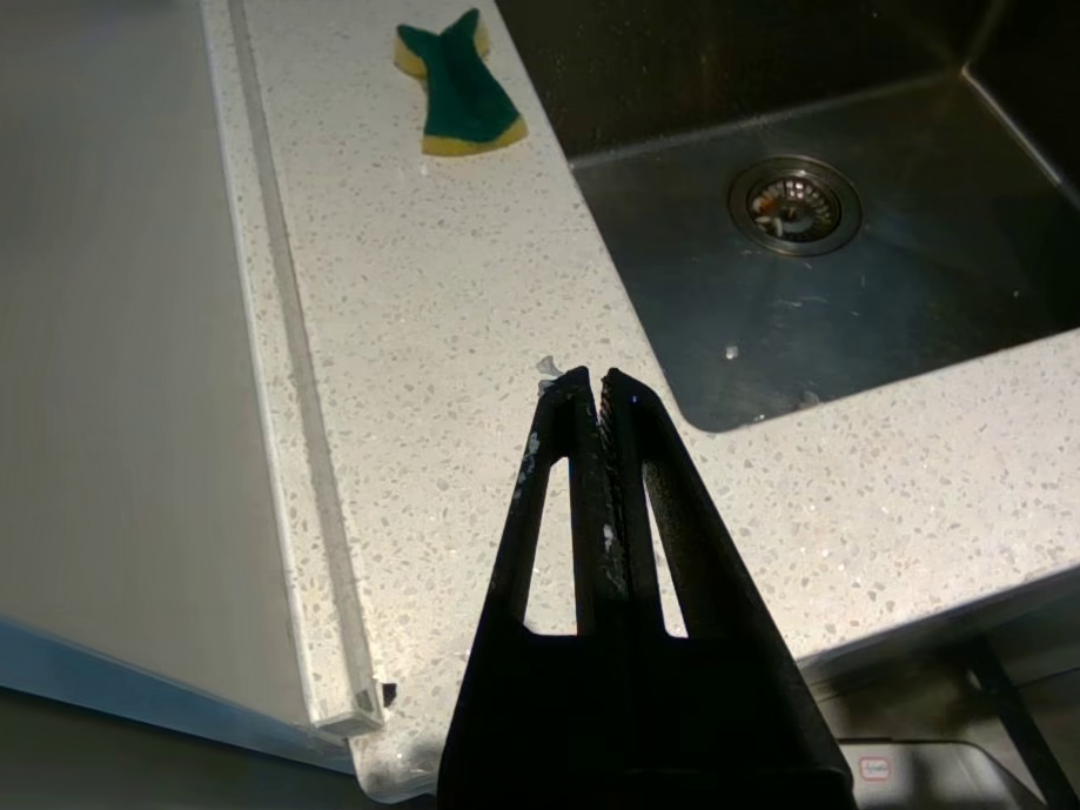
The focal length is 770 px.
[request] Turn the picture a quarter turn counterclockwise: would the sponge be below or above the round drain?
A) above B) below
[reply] B)
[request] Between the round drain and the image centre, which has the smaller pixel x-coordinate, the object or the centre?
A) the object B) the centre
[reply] B)
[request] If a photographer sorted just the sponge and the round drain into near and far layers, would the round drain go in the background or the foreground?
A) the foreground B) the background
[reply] B)
